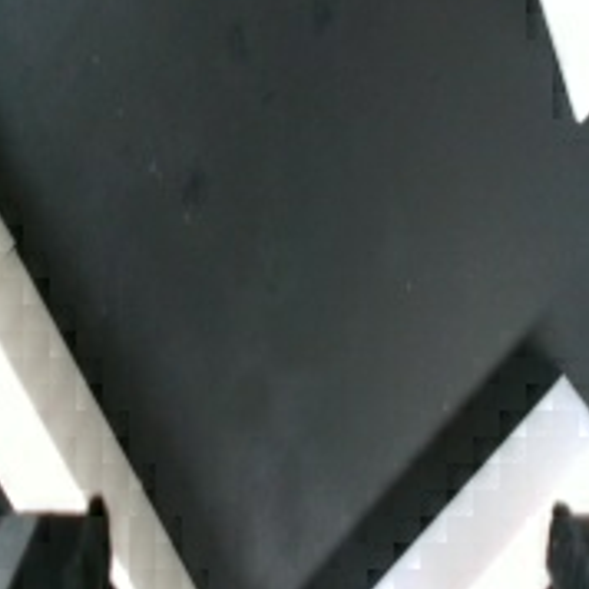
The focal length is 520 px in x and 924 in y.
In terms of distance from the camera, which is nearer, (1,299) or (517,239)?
(1,299)

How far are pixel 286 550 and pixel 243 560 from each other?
0.060 ft

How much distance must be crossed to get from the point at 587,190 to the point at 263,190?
12.2 centimetres

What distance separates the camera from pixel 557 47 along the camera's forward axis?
186mm

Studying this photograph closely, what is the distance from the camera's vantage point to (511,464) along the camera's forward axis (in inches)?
8.19

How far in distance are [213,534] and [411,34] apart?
13.6 cm

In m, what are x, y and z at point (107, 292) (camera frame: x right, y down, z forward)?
(-0.070, 0.000, 0.197)

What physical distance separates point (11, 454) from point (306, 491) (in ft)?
0.355

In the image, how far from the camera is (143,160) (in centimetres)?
18.9

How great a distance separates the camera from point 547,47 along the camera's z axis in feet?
0.616

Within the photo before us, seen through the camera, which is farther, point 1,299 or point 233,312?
point 233,312

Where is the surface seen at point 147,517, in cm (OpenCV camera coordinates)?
(-5.8, 5.0, 20.9)

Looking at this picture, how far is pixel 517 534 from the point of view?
19.1cm

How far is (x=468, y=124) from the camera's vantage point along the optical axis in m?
0.192

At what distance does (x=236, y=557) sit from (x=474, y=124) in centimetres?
13.6

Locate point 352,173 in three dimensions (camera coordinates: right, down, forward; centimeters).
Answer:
(2.1, -2.5, 19.3)

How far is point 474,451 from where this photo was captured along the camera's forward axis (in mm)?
216

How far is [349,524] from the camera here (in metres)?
0.220

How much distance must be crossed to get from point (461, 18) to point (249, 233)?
0.088 metres

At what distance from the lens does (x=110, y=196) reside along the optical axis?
0.625 ft
